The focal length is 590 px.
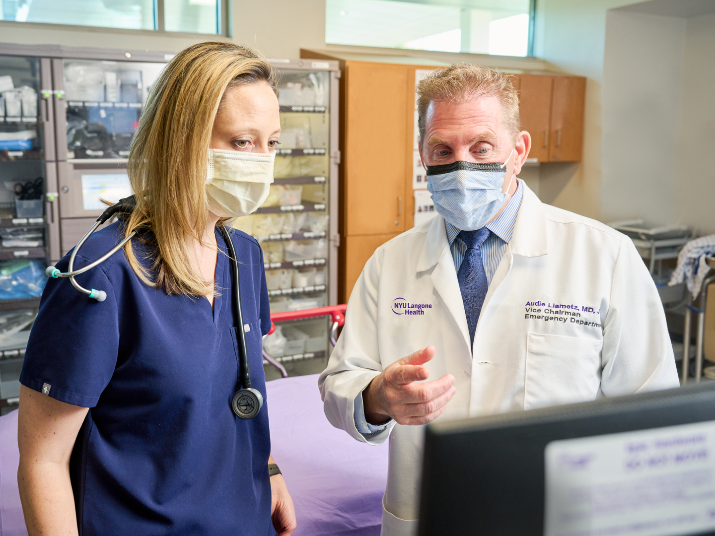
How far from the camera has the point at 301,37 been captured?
15.6ft

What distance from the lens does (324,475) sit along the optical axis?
204 cm

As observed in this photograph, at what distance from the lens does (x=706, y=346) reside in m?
4.80

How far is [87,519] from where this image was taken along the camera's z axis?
41.1 inches

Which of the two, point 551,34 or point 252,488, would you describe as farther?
point 551,34

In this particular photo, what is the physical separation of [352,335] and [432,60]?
14.4ft

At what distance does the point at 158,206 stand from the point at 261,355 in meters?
0.40

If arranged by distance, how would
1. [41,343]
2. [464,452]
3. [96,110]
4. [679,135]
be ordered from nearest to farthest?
[464,452]
[41,343]
[96,110]
[679,135]

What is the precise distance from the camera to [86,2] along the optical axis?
4.23 metres

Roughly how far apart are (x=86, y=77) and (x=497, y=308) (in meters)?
3.37

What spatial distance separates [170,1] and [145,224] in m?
3.99

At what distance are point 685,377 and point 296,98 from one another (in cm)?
371

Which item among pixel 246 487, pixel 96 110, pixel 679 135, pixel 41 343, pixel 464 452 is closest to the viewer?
pixel 464 452

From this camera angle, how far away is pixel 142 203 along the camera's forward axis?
1.14 m

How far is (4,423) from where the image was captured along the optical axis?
233 cm

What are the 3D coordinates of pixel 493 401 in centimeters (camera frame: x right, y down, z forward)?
(29, 28, 124)

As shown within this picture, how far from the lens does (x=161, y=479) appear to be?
1.07 meters

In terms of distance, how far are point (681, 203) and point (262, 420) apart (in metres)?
5.62

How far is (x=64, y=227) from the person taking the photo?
3606 millimetres

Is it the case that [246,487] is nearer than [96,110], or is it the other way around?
[246,487]

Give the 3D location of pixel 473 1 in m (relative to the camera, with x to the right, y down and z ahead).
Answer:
(1.12, -2.58, 5.72)

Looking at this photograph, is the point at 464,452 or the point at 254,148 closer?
the point at 464,452

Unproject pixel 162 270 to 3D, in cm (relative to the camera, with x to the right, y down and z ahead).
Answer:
(-37, 0, 110)
